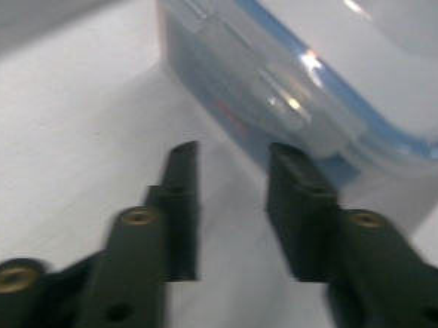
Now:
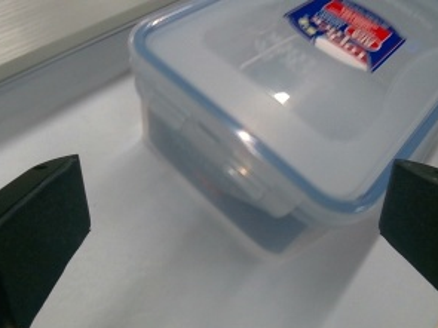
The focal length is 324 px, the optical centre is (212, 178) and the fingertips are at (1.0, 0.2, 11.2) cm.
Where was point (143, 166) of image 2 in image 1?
[157, 94]
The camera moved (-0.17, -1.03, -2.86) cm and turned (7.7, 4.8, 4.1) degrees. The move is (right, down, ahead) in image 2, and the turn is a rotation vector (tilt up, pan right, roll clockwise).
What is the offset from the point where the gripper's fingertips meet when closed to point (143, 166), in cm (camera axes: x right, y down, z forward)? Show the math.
In image 1: (157, 94)
Lens distortion: small
Without the rotation = (157, 94) rotated by (-7.7, -4.8, -4.1) degrees = (126, 143)
Disparity in y = 143 - 166 = -23 px
Pixels from centre = 143 - 178 = -35 px
Depth = (focal length * move down - pixels from centre * move ahead) / disparity = (324 * (-1.03) - (-35) * (-2.86)) / (-23) = (-333.72 - 100.1) / (-23) = -433.82 / (-23) = 18.9 cm
Right of the camera = (x - centre x) * depth / focal length = (143 - 212) * 18.9 / 324 = -4.0 cm
Down from the camera = (y - centre y) * depth / focal length = (166 - 178) * 18.9 / 324 = -0.7 cm
Offset = (right, down, depth) - fingertips = (-4.0, -0.7, 18.9) - (1.0, 0.2, 11.2) = (-5.0, -0.9, 7.7) cm
Would the fingertips close on that exact spot? no
